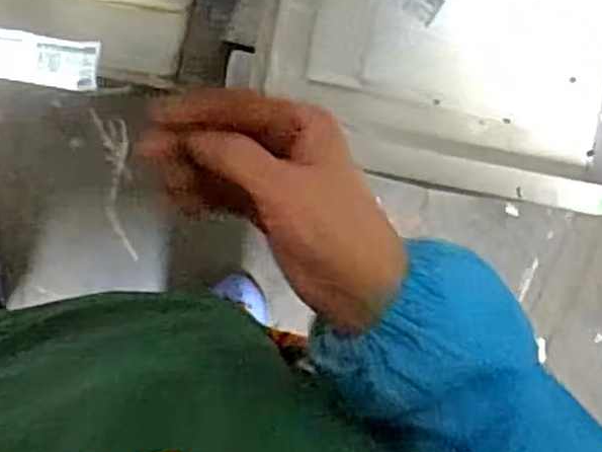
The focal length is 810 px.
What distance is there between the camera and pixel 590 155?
60.9 cm

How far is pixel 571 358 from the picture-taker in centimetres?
147.3

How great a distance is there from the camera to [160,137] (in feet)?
1.27

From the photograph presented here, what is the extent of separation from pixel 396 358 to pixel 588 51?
35.5 cm

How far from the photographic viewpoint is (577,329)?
57.98 inches

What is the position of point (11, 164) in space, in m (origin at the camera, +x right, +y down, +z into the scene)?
(-0.463, -0.100, 1.298)

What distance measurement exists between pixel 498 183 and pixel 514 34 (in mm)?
117

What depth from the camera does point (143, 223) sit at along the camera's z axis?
1.34m

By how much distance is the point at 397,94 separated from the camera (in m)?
0.58

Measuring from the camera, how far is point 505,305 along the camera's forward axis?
0.40m

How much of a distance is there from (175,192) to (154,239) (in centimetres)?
93.4

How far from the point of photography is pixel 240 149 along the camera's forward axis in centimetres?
36.9

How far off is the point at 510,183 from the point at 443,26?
12.4 centimetres

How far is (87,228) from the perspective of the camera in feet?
4.29

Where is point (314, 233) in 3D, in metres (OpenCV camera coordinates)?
(0.006, 0.003, 0.367)

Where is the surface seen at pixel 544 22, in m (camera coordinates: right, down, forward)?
(0.179, -0.150, 0.590)
